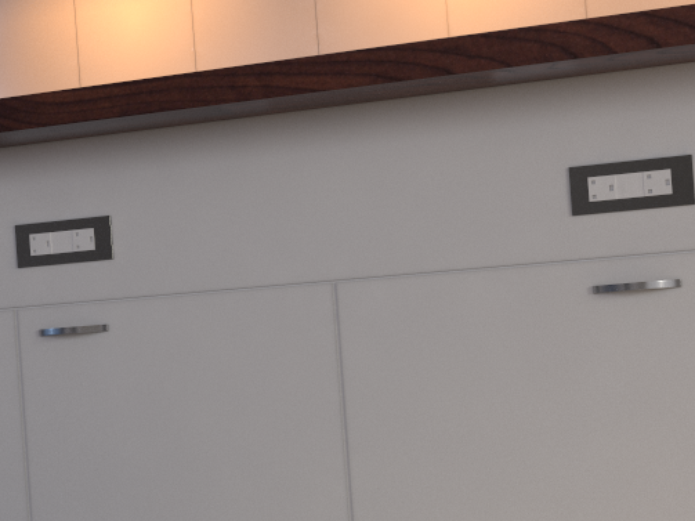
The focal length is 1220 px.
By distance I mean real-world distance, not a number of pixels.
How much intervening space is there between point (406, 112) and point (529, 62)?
0.73 feet

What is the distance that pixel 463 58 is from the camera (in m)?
1.63

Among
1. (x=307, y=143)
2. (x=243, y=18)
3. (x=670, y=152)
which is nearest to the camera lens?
(x=670, y=152)

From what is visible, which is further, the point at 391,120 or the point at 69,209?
the point at 69,209

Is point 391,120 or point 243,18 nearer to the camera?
point 391,120

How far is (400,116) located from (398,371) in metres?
0.36

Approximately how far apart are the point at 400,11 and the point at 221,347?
2907mm

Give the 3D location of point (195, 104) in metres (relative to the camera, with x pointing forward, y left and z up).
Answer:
(1.72, 0.21, 0.22)

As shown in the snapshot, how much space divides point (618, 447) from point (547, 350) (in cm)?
16

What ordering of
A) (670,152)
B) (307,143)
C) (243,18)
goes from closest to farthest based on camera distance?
(670,152) < (307,143) < (243,18)

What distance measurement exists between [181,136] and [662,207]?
707 mm

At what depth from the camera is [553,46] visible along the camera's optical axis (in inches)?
63.0

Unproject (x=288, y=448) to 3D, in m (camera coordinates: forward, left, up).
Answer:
(1.79, 0.09, -0.28)

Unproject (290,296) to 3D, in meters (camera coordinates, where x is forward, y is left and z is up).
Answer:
(1.79, 0.08, -0.05)

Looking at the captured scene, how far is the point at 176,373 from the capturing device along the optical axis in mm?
1833

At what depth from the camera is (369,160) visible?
5.82 feet

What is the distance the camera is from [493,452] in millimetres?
1715

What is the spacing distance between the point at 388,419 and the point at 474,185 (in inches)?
13.9

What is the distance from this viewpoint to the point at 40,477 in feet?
6.17

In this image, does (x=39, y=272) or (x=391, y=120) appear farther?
(x=39, y=272)

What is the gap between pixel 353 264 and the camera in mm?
1774

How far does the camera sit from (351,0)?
14.9ft

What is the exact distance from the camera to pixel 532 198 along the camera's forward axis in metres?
1.72
